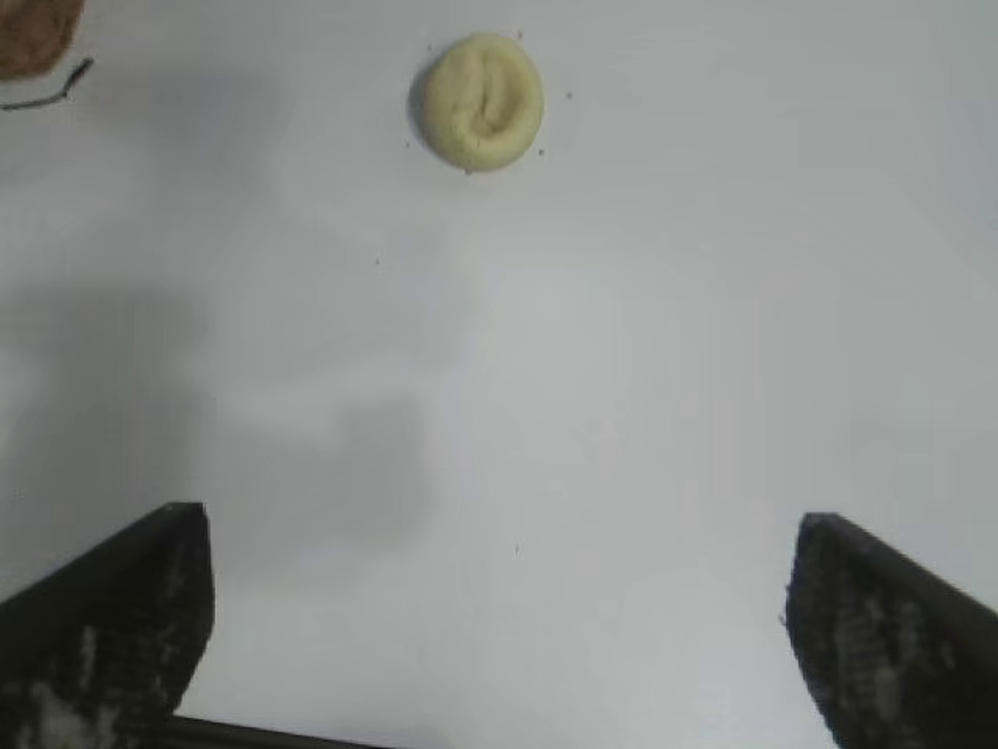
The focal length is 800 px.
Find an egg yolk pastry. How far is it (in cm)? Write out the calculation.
Position in the image: (481, 102)
Opposite edges: (482, 35), (482, 170)
Span in the image = 170 - 35 = 135 px
Actual span ~ 6.1 cm
Distance = focal length * actual span / span in the image = 800 * 6.1 / 135 = 36.1 cm
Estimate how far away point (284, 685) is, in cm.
32.7
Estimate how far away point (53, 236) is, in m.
0.380
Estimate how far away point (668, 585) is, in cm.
33.9
